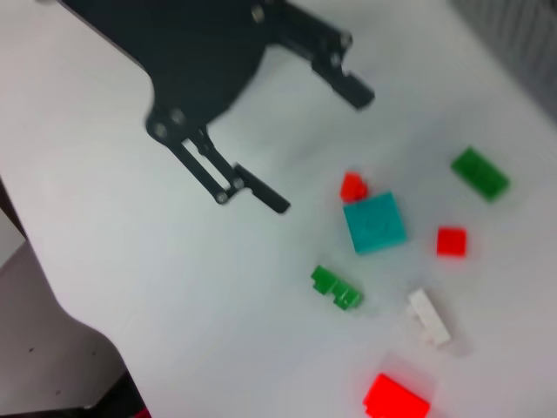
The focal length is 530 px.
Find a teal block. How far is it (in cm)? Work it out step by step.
Location: (374, 223)
Opposite edges: (349, 231), (401, 215)
Size in the image = √((401 - 349)² + (231 - 215)²) = 54 px
Physical size ≈ 3.2 cm
Distance = focal length × physical size / size in the image = 530 × 3.2 / 54 = 31.4 cm
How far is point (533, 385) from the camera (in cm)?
28.2
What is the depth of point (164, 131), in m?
0.21
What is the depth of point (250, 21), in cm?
18.3
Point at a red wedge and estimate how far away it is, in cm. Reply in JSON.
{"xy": [397, 396], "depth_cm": 28.9}
